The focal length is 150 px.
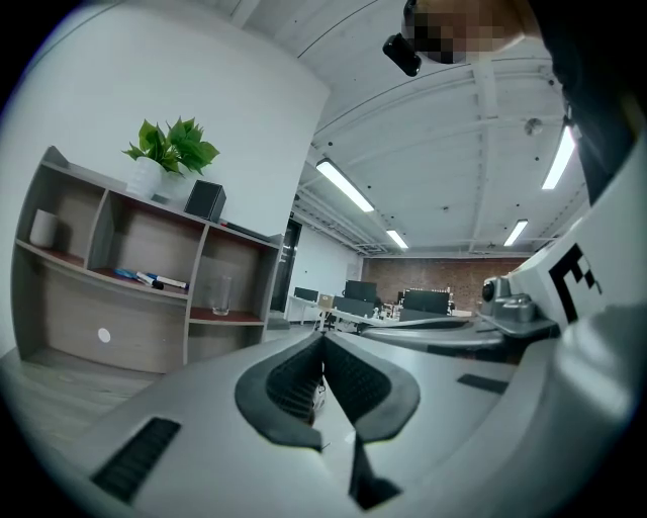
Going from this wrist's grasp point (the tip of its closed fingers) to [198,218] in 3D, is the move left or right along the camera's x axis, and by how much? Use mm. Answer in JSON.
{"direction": "left", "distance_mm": 347}

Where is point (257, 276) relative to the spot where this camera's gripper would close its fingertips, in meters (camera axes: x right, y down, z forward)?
(-0.274, 0.024, 0.491)

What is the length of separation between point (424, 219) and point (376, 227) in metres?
1.212

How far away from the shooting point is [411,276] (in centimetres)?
448.5

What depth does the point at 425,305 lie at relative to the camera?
5.896ft

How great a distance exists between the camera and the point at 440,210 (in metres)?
2.481

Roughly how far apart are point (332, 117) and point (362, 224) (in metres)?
2.740

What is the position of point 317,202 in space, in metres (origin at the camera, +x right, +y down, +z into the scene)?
(-0.077, -1.136, 3.029)

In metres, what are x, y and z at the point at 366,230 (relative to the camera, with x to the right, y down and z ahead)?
(1.253, -0.781, 4.136)

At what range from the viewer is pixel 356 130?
1.446 m

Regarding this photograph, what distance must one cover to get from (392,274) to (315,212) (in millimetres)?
3321

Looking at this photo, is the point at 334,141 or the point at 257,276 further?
the point at 334,141

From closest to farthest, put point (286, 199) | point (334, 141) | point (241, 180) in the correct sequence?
1. point (241, 180)
2. point (286, 199)
3. point (334, 141)

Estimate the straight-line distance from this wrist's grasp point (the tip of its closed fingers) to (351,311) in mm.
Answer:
2609

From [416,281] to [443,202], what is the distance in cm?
286.0

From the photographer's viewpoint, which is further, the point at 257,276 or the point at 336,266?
the point at 336,266

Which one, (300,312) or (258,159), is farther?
(300,312)

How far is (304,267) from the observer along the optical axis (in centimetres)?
415.7

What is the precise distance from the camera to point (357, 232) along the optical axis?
4.186 m

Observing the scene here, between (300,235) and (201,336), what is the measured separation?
3761 millimetres

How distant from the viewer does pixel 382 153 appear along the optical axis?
1.687 m

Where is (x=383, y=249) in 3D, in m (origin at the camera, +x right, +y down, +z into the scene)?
(2.145, -0.298, 5.058)

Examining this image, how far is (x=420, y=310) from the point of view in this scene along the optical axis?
5.967ft

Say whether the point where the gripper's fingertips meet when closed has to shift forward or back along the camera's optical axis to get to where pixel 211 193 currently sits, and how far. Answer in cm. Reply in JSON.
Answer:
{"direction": "forward", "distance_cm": 26.5}

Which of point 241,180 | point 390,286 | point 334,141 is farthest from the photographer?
point 390,286

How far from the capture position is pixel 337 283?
505.2cm

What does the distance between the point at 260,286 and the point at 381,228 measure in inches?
134.48
